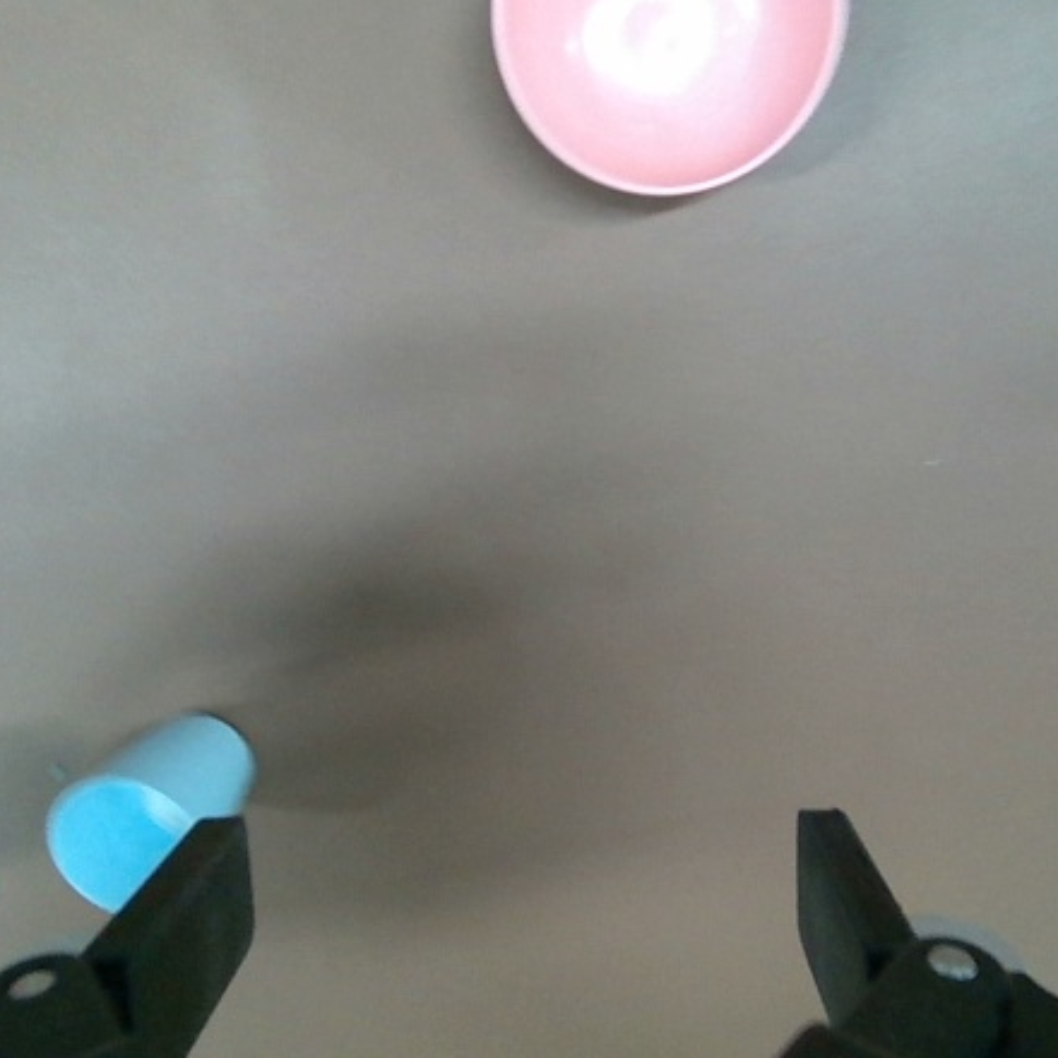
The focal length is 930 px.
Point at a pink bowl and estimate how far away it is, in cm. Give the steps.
Location: (667, 34)
Endpoints: (496, 49), (840, 49)
Apparent size = 840 − 496 = 344 px
Real size ≈ 13.2 cm
Distance from the camera = focal length × real size / apparent size = 930 × 13.2 / 344 = 35.7 cm
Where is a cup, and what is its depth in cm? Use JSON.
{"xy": [186, 770], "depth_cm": 45.4}
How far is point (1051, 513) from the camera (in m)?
0.451
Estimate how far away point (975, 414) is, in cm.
44.0
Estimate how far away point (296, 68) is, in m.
0.415
